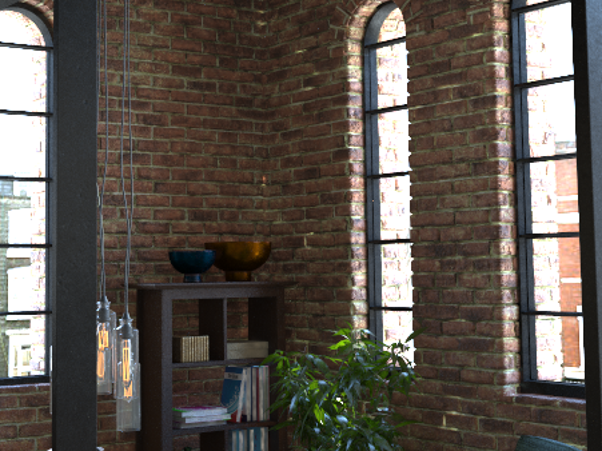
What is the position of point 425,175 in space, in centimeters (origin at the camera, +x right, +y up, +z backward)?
(54, 22, -516)

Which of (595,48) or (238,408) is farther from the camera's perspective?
(238,408)

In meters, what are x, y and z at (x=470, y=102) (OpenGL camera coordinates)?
(0.70, 0.52, -4.95)

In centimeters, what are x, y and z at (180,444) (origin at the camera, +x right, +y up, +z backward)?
(-58, -106, -574)

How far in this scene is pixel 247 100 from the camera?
19.9 ft

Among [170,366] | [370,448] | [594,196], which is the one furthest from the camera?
[170,366]

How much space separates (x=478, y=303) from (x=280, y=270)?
1.34 metres

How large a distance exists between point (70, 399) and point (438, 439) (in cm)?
395

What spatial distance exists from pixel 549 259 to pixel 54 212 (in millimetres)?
3735

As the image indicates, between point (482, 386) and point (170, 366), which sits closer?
point (482, 386)

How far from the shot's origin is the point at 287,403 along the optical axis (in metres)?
5.17

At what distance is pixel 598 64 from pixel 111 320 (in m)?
3.05

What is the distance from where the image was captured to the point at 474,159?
16.2 feet

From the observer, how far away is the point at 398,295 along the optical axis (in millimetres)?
5500

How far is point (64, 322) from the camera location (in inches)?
51.1

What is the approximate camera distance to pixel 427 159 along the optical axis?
515cm

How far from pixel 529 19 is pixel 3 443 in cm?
291

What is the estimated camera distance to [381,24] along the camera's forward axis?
18.4ft

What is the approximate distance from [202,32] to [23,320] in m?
1.70

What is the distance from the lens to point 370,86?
5.66 meters

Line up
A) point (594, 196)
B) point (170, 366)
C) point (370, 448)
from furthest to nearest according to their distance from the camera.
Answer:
point (170, 366) → point (370, 448) → point (594, 196)

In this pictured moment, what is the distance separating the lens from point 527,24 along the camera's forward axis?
16.1 feet

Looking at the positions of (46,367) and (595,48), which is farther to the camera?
(46,367)
